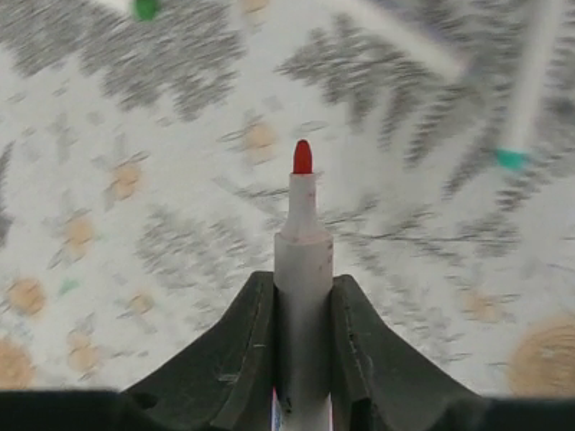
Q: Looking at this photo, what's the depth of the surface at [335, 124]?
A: 245 millimetres
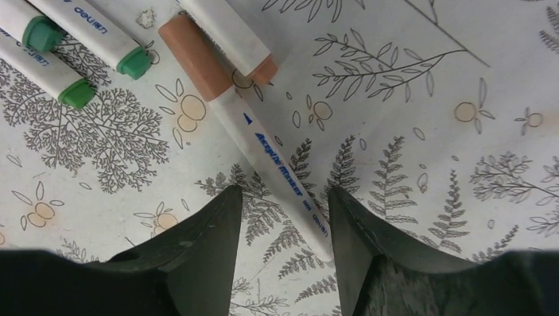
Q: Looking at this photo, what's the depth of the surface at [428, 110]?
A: 133 millimetres
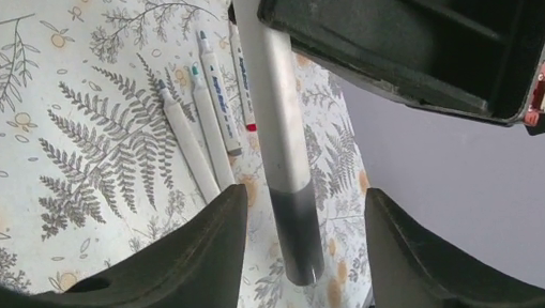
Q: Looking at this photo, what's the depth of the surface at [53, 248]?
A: 258 millimetres
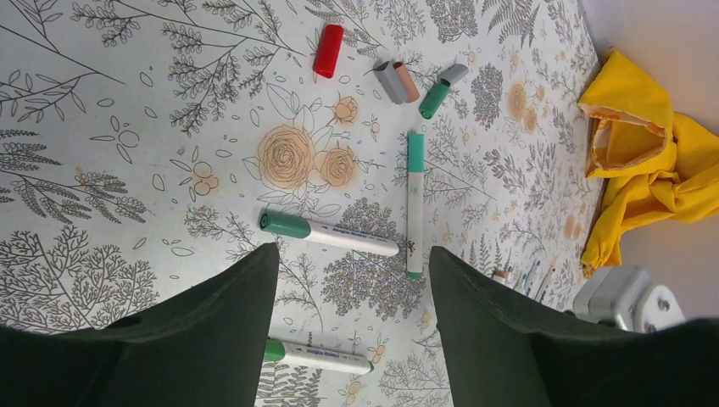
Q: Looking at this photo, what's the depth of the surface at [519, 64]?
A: 389 millimetres
